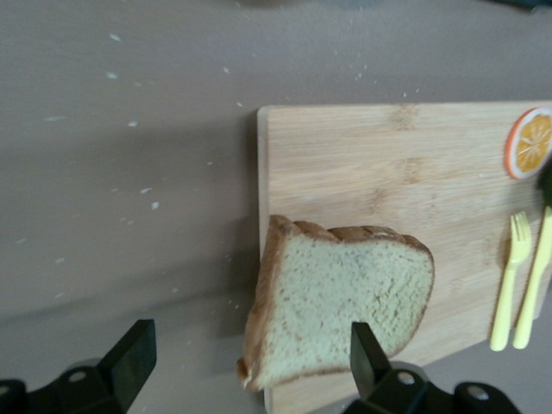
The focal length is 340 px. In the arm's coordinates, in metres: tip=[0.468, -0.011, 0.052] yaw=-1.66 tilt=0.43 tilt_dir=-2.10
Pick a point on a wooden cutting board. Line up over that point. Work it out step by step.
Wooden cutting board: pixel (412, 168)
Going straight down, the gripper lands at: (224, 274)
Offset right in the image ≈ 0.135 m
Offset up in the image ≈ 0.063 m
Image right, in the arm's axes = (cos(yaw), sin(yaw)) = (cos(-1.66), sin(-1.66)) = (-0.089, -0.996)
Image up, in the arm's axes = (-sin(yaw), cos(yaw)) = (0.996, -0.089)
Move = offset right * image right + offset up * image up = 0.135 * (-0.089, -0.996) + 0.063 * (0.996, -0.089) = (0.051, -0.140) m
Target = tip + move = (0.468, -0.011) + (0.051, -0.140) = (0.519, -0.151) m
Length of the move = sqrt(0.051^2 + (-0.140)^2) = 0.149 m
Lined up to begin with (within 0.02 m)? 0.149 >= 0.02, so no
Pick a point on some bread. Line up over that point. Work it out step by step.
Bread: pixel (326, 279)
Going straight down, the gripper lands at: (224, 274)
Offset right in the image ≈ 0.058 m
Offset up in the image ≈ 0.000 m
Image right, in the arm's axes = (cos(yaw), sin(yaw)) = (cos(-1.66), sin(-1.66)) = (-0.089, -0.996)
Image up, in the arm's axes = (-sin(yaw), cos(yaw)) = (0.996, -0.089)
Move = offset right * image right + offset up * image up = 0.058 * (-0.089, -0.996) + 0.000 * (0.996, -0.089) = (-0.005, -0.058) m
Target = tip + move = (0.468, -0.011) + (-0.005, -0.058) = (0.463, -0.069) m
Length of the move = sqrt((-0.005)^2 + (-0.058)^2) = 0.058 m
Lined up to begin with (within 0.02 m)? 0.058 >= 0.02, so no
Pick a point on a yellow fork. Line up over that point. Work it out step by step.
Yellow fork: pixel (520, 249)
Going straight down, the gripper lands at: (224, 274)
Offset right in the image ≈ 0.268 m
Offset up in the image ≈ -0.020 m (as if seen from straight overhead; perspective puts the point's pixel above the landing spot)
Image right, in the arm's axes = (cos(yaw), sin(yaw)) = (cos(-1.66), sin(-1.66)) = (-0.089, -0.996)
Image up, in the arm's axes = (-sin(yaw), cos(yaw)) = (0.996, -0.089)
Move = offset right * image right + offset up * image up = 0.268 * (-0.089, -0.996) + (-0.020) * (0.996, -0.089) = (-0.044, -0.265) m
Target = tip + move = (0.468, -0.011) + (-0.044, -0.265) = (0.424, -0.276) m
Length of the move = sqrt((-0.044)^2 + (-0.265)^2) = 0.269 m
Lined up to begin with (within 0.02 m)? 0.269 >= 0.02, so no
